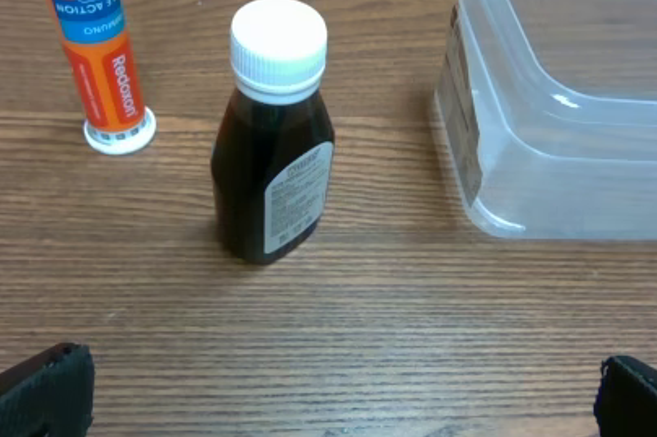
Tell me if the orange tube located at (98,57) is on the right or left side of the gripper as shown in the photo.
left
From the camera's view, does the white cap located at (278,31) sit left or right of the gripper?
left
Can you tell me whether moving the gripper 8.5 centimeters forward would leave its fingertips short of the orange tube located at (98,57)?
yes
